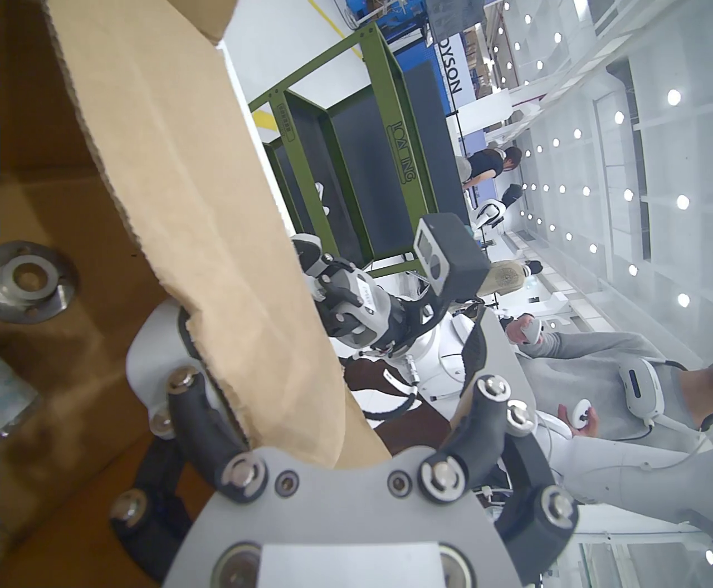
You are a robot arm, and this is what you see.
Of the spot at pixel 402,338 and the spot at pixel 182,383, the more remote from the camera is the spot at pixel 402,338.
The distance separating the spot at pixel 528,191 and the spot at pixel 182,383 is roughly 6.853 meters.
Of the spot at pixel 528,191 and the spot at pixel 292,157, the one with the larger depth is the spot at pixel 528,191.
